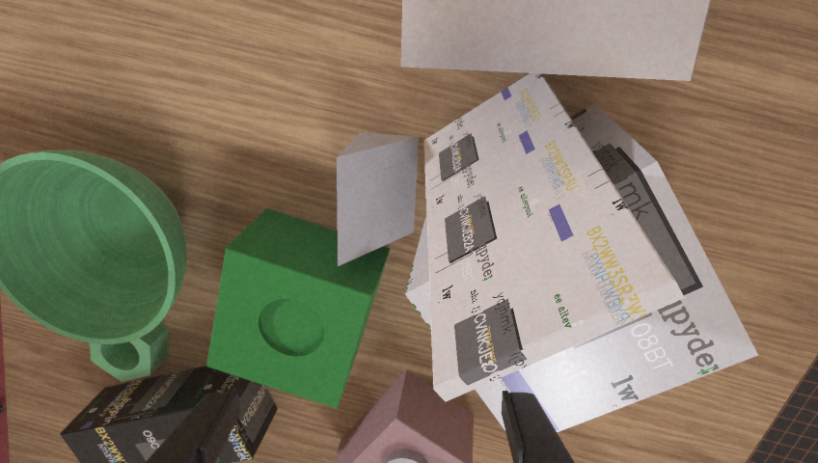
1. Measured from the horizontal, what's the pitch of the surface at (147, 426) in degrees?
~0 degrees.
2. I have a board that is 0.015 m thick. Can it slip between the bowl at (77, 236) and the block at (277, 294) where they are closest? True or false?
True.
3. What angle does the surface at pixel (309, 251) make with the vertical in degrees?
~0 degrees.
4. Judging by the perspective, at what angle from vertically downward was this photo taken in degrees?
~25 degrees.
